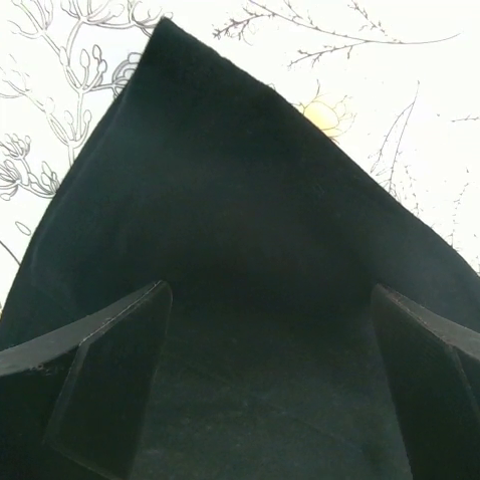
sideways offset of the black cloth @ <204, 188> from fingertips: left: 1.0 inches
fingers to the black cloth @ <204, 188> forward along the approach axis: 1.3 inches
